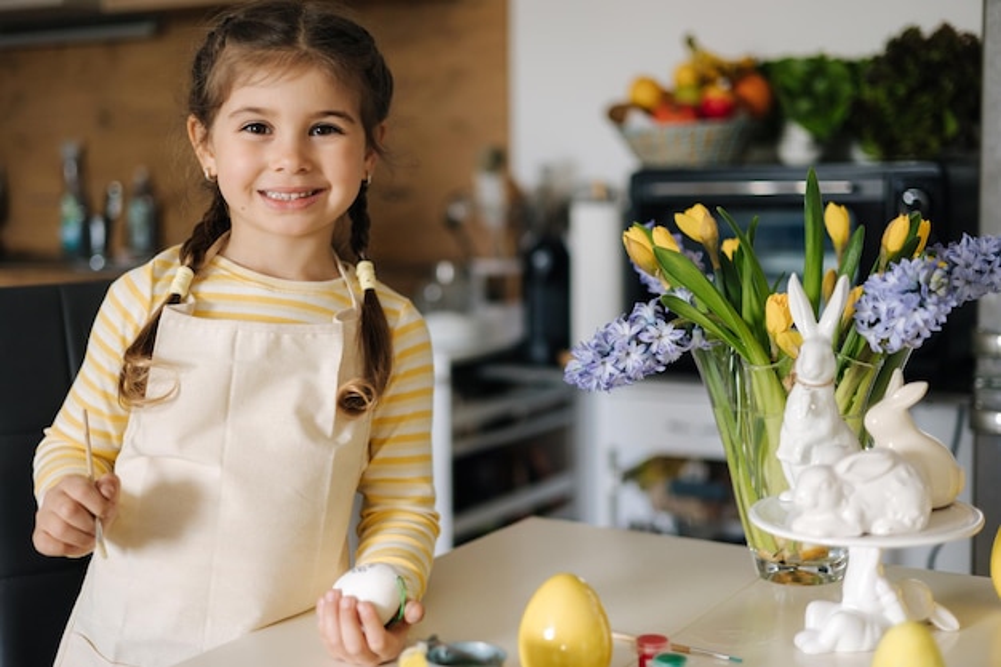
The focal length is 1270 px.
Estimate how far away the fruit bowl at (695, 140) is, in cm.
261.3
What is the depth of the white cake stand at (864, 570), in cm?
100.2
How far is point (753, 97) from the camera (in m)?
2.65
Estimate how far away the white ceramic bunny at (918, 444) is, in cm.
101.0
